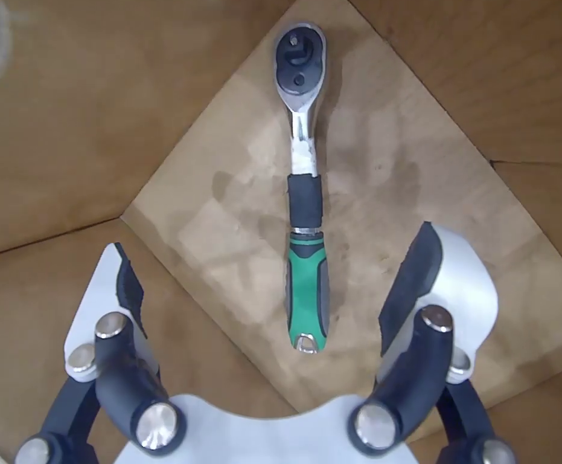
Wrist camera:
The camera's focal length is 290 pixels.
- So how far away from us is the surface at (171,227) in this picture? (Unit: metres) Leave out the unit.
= 0.236
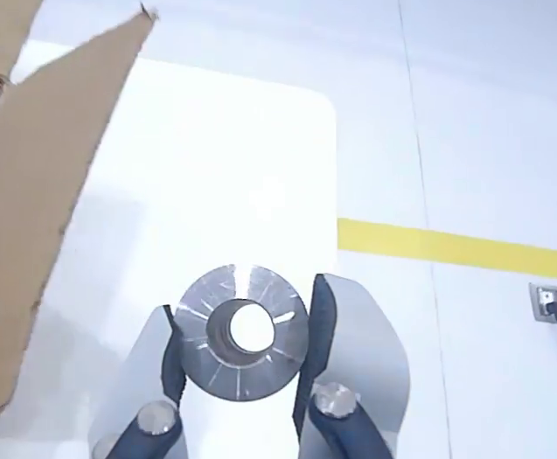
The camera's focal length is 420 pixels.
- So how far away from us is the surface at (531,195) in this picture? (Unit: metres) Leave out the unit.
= 1.400
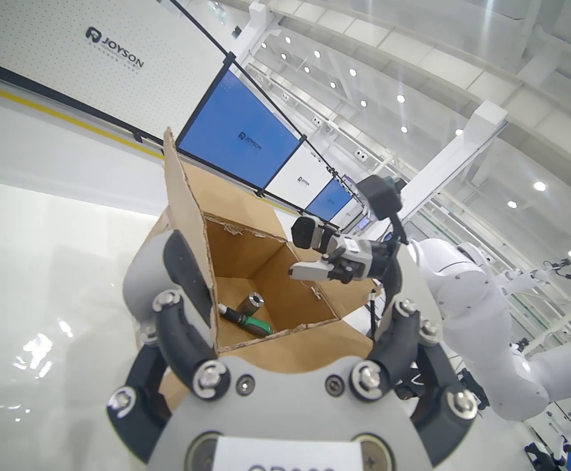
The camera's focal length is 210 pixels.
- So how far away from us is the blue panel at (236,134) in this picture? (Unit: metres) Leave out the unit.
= 2.474
